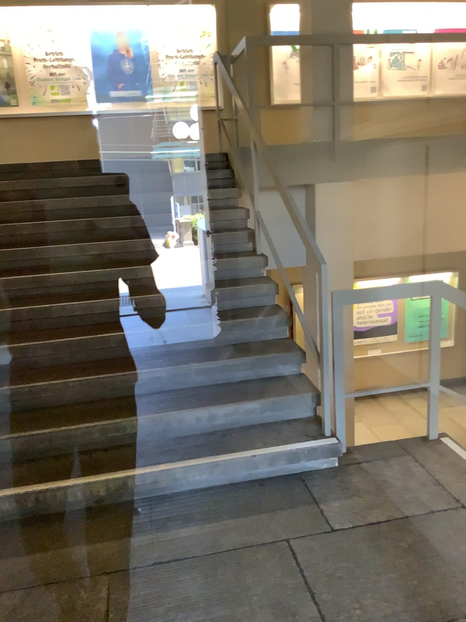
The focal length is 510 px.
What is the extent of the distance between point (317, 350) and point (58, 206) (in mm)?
2091

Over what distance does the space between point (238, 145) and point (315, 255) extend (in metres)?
2.13

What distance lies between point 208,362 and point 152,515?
1.02 m

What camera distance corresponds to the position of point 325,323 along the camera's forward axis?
2852 mm

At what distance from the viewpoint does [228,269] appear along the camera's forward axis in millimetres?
3895

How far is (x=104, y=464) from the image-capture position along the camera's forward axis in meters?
2.69

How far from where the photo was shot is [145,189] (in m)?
4.73

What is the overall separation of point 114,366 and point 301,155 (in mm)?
3751

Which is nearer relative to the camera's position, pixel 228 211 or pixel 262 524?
pixel 262 524

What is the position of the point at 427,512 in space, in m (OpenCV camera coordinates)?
(0.90, 0.96, 2.38)

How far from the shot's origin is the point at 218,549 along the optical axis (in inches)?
87.8

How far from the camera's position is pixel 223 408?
2.98m

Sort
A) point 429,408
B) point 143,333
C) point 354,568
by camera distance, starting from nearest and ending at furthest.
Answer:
point 354,568 → point 429,408 → point 143,333

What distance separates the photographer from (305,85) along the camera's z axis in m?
4.67

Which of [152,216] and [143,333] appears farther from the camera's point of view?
[152,216]

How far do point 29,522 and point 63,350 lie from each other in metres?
1.53

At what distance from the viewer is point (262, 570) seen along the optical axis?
6.88 ft

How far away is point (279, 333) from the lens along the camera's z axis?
3.45 meters

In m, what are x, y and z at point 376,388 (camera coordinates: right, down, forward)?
(0.83, 0.49, 2.98)

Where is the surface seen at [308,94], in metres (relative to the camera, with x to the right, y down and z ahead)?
(0.69, -1.90, 4.68)

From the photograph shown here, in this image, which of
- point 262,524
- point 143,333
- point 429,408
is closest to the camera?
point 262,524

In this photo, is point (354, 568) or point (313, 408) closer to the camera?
point (354, 568)

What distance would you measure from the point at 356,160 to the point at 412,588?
387cm
